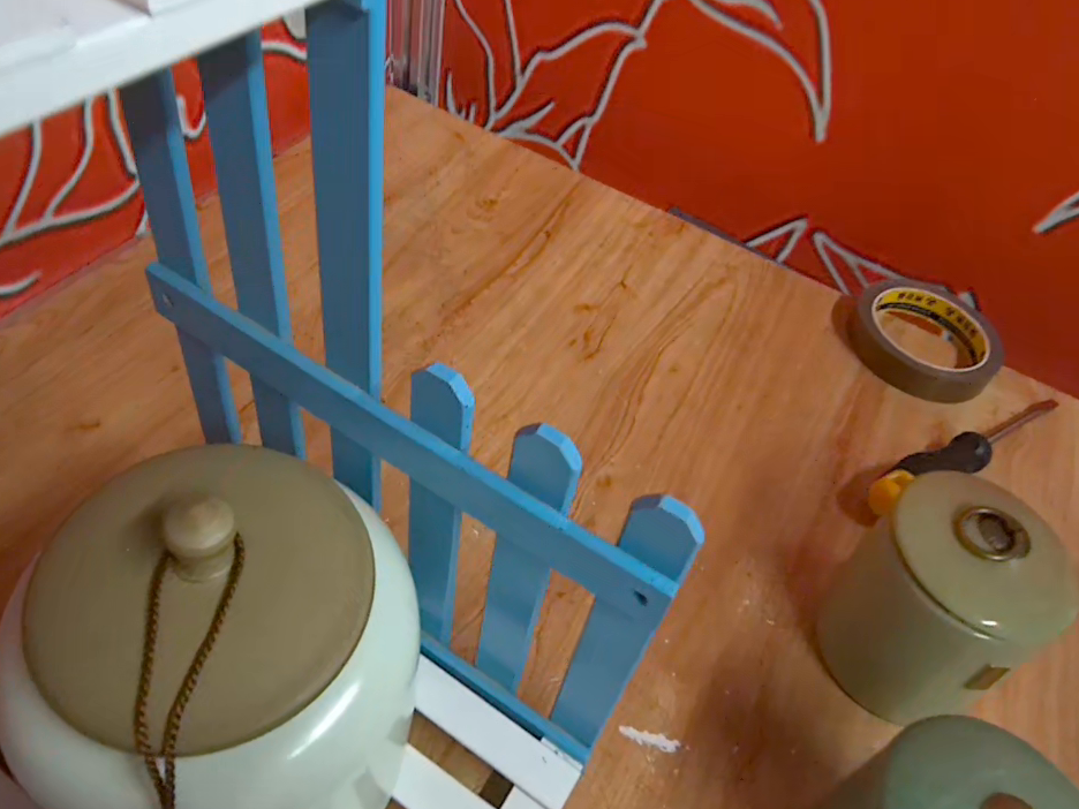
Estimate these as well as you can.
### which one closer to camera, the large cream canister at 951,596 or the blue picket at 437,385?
the blue picket

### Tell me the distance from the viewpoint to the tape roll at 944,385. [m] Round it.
0.51 m

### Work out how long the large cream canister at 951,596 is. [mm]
110 mm

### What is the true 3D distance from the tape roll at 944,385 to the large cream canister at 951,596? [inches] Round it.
10 in

